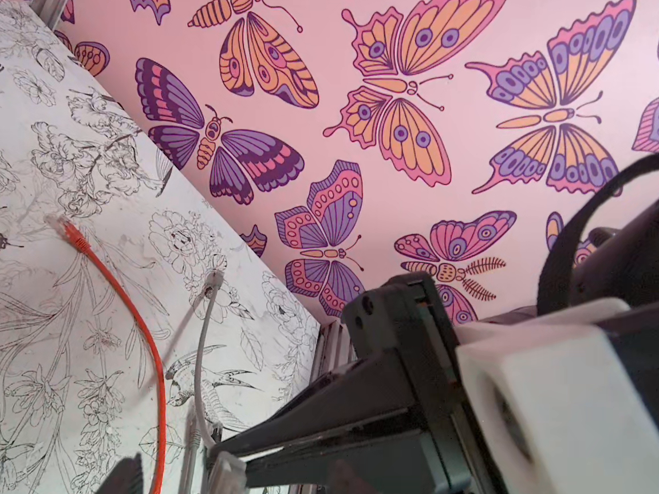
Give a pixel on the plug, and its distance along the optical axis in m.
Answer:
(227,484), 0.130 m

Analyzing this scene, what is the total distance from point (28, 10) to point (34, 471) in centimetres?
64.7

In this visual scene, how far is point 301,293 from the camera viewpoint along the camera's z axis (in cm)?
74.9

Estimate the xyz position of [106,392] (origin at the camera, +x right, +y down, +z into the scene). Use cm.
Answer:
(-19.9, 12.3, 30.8)

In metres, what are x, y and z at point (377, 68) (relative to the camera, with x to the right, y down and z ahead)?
(0.060, -0.238, 0.594)

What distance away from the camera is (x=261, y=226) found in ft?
2.30

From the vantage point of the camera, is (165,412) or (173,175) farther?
(173,175)

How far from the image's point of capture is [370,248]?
27.49 inches

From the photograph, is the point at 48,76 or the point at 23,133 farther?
the point at 48,76

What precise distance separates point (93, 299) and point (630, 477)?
39.4cm

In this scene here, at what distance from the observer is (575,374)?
0.09 meters

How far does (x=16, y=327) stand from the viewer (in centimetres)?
27.1

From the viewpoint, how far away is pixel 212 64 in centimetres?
60.5

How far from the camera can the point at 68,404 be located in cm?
27.5

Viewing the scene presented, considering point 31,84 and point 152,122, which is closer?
point 31,84

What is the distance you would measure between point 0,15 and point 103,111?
0.18 m

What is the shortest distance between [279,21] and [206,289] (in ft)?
1.26

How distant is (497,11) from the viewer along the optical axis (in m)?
0.56
